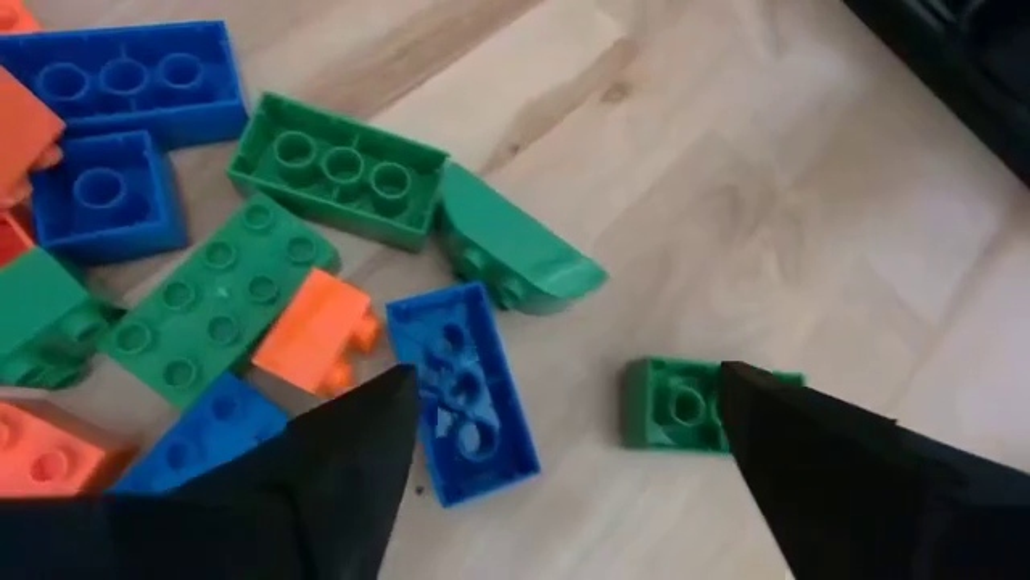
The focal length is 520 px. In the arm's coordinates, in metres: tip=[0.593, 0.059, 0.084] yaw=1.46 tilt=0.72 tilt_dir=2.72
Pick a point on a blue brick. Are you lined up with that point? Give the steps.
Blue brick: at (473, 429)
Going straight down, the gripper lands at: (504, 406)
Gap right in the picture ≈ -0.007 m
Gap up in the picture ≈ -0.007 m
Picture right, in the arm's axes = (cos(yaw), sin(yaw)) = (cos(1.46), sin(1.46)) = (0.111, 0.994)
Picture up, in the arm's axes = (-sin(yaw), cos(yaw)) = (-0.994, 0.111)
Move = gap right × picture right + gap up × picture up = -0.007 × (0.111, 0.994) + (-0.007) × (-0.994, 0.111) = (0.006, -0.008) m
New position = tip + move = (0.593, 0.059) + (0.006, -0.008) = (0.599, 0.051) m
Length of the move = √(0.006² + (-0.008)²) = 0.010 m
Lined up (within 0.02 m)? 0.010 < 0.02, so yes
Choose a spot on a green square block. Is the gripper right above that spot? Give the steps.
Green square block: at (351, 176)
Going straight down, the gripper lands at: (504, 406)
Gap right in the picture ≈ -0.053 m
Gap up in the picture ≈ 0.075 m
Picture right, in the arm's axes = (cos(yaw), sin(yaw)) = (cos(1.46), sin(1.46)) = (0.111, 0.994)
Picture up, in the arm's axes = (-sin(yaw), cos(yaw)) = (-0.994, 0.111)
Move = gap right × picture right + gap up × picture up = -0.053 × (0.111, 0.994) + 0.075 × (-0.994, 0.111) = (-0.080, -0.044) m
New position = tip + move = (0.593, 0.059) + (-0.080, -0.044) = (0.513, 0.015) m
Length of the move = √((-0.080)² + (-0.044)²) = 0.091 m
Lined up (within 0.02 m)? 0.091 ≥ 0.02, so no
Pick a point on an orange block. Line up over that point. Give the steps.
Orange block: at (327, 323)
Going straight down, the gripper lands at: (504, 406)
Gap right in the picture ≈ -0.053 m
Gap up in the picture ≈ 0.020 m
Picture right, in the arm's axes = (cos(yaw), sin(yaw)) = (cos(1.46), sin(1.46)) = (0.111, 0.994)
Picture up, in the arm's axes = (-sin(yaw), cos(yaw)) = (-0.994, 0.111)
Move = gap right × picture right + gap up × picture up = -0.053 × (0.111, 0.994) + 0.020 × (-0.994, 0.111) = (-0.026, -0.050) m
New position = tip + move = (0.593, 0.059) + (-0.026, -0.050) = (0.567, 0.009) m
Length of the move = √((-0.026)² + (-0.050)²) = 0.056 m
Lined up to begin with (within 0.02 m)? 0.056 ≥ 0.02, so no
